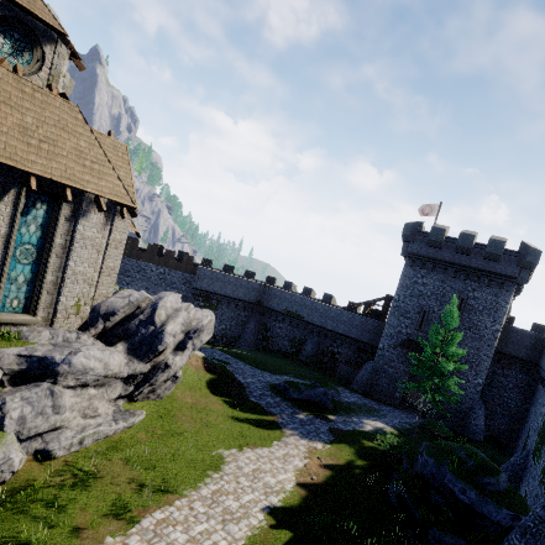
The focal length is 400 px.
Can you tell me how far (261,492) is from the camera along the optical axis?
15984 millimetres

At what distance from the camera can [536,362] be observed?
31.6 metres

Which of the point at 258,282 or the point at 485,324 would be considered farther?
the point at 258,282

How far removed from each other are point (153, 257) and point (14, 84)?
31812 mm

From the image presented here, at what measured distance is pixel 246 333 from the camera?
4818 centimetres

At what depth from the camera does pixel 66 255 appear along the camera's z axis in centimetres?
1704

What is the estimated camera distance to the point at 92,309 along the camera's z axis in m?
18.7

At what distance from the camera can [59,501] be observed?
12691 mm

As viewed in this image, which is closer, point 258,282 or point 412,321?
point 412,321

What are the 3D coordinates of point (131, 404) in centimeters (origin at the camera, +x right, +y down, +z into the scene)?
(-651, 631, 1894)

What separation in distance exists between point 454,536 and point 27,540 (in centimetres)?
1506

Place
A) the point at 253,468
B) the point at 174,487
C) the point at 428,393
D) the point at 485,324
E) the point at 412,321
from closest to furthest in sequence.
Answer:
the point at 174,487, the point at 253,468, the point at 428,393, the point at 485,324, the point at 412,321

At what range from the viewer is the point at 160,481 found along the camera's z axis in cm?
1505

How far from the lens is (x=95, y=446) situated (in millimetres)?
14887

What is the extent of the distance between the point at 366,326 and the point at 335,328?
3.62m

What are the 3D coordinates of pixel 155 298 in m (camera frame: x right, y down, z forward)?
(-5.80, 1.44, 20.77)

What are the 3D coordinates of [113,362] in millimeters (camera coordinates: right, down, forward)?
(-6358, 3758, 16600)

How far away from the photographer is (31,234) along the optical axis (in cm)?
1604

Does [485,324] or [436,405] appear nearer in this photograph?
[436,405]

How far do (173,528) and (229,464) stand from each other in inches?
198

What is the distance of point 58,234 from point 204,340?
8189mm

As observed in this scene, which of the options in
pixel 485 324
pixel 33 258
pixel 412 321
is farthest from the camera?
pixel 412 321

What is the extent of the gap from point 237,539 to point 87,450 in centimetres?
661
